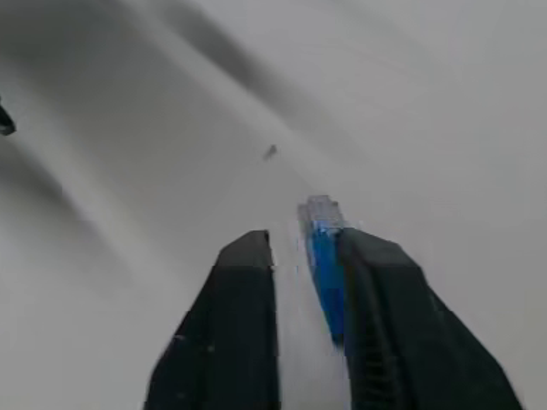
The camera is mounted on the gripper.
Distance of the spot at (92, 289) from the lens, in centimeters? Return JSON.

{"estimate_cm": 15}

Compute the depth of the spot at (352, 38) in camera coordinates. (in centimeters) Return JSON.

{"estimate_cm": 22}

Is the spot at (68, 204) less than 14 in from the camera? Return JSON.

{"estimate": true}

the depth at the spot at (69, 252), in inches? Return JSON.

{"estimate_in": 6}

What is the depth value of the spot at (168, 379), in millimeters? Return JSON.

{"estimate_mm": 65}

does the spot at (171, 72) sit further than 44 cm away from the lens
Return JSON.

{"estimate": false}

